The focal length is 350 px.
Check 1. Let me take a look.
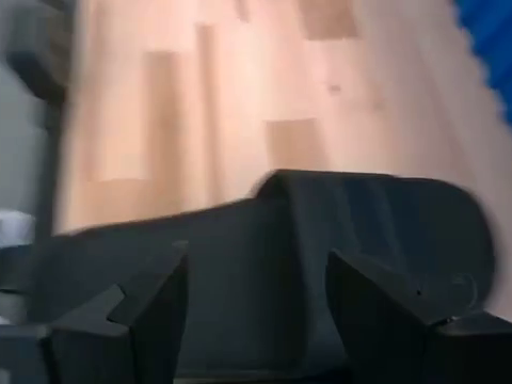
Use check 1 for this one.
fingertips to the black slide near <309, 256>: 0.050 m
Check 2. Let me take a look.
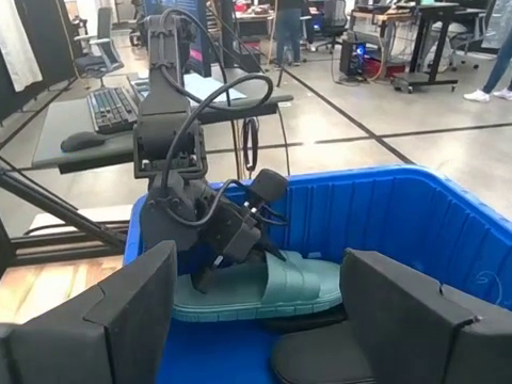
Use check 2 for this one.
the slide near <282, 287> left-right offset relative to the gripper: 0.067 m right
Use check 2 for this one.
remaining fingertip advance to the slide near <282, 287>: 0.292 m
